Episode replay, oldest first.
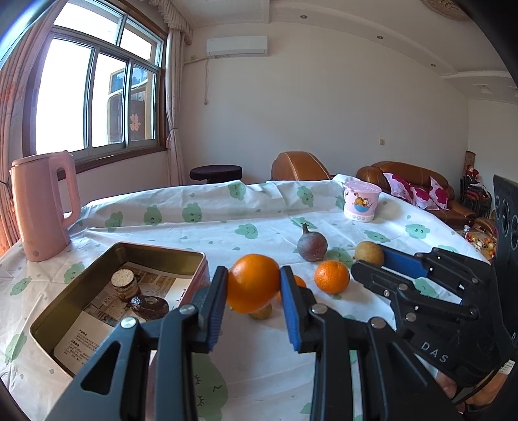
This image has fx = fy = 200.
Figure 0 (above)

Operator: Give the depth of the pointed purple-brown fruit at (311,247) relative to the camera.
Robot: 0.9 feet from the camera.
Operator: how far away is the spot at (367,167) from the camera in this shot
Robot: Roughly 7.6 feet.
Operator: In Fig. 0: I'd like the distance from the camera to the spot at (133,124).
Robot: It's 5.2 feet away.
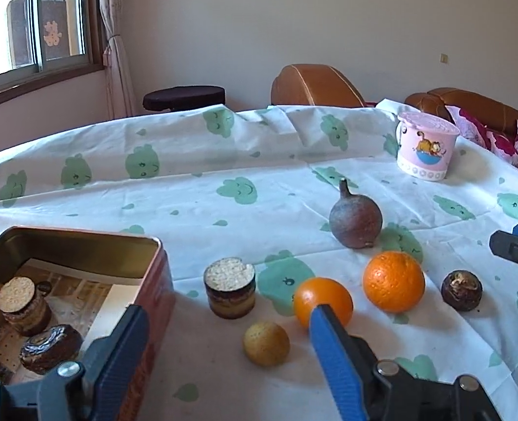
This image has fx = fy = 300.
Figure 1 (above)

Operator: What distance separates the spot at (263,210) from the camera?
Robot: I'd say 1.0 feet.
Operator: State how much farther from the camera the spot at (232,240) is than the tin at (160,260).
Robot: by 0.3 feet
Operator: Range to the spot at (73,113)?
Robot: The camera is 5.2 feet from the spot at (73,113).
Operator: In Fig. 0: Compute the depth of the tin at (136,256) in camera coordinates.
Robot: The camera is 0.8 feet from the tin at (136,256).
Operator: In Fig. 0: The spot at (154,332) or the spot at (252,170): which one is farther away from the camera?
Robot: That's the spot at (252,170).
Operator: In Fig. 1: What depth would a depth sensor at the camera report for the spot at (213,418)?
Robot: Close to 0.4 feet.
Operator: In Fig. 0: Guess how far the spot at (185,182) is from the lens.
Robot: About 7.7 feet.
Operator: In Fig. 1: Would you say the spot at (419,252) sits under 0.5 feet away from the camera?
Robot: no
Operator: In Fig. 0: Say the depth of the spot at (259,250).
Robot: 1.1 feet or so.
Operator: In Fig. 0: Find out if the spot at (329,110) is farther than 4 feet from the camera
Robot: yes
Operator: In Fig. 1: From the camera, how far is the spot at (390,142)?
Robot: Its depth is about 1.6 feet.
